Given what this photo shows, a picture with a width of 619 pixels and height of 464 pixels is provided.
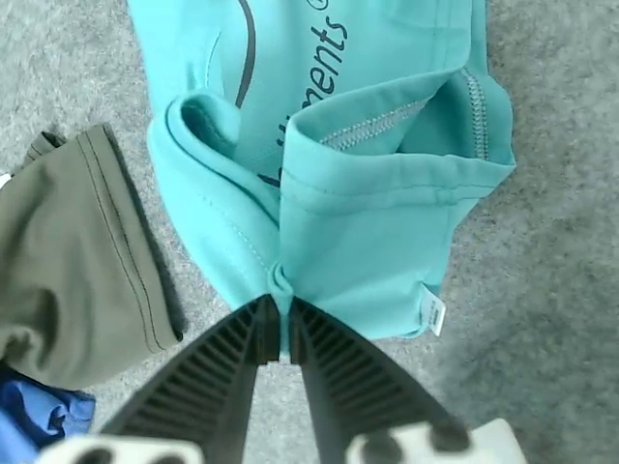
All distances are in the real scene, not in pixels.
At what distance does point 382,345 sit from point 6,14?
315 millimetres

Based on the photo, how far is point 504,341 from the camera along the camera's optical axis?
23.2 centimetres

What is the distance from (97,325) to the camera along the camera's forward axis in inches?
10.80

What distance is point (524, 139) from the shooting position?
22.3cm

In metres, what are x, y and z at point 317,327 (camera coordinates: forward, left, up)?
(0.115, -0.003, -0.025)

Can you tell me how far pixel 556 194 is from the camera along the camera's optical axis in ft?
0.728

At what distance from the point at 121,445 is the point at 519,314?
0.212 meters

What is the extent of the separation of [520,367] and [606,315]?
0.163ft

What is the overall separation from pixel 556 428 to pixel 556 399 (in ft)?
0.049

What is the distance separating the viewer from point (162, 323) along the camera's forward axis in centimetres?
26.0

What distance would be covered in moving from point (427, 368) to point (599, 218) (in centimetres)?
11.6

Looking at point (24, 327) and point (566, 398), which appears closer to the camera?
point (566, 398)

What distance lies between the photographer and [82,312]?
0.278 metres

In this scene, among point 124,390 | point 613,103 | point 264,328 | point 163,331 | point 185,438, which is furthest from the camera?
point 124,390

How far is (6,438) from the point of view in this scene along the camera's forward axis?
284mm

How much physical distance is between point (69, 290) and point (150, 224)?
6.9cm

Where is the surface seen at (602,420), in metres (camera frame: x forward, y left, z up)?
(0.221, -0.149, -0.096)

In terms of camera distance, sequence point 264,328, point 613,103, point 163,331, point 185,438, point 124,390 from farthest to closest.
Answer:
point 124,390 → point 163,331 → point 613,103 → point 264,328 → point 185,438

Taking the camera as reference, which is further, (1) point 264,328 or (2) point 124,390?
(2) point 124,390

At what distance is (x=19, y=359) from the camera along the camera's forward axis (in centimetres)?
28.3

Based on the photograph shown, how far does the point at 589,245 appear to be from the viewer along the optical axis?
0.724ft

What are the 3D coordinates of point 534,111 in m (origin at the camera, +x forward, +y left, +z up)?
(0.220, -0.114, 0.061)

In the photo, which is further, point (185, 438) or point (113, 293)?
point (113, 293)
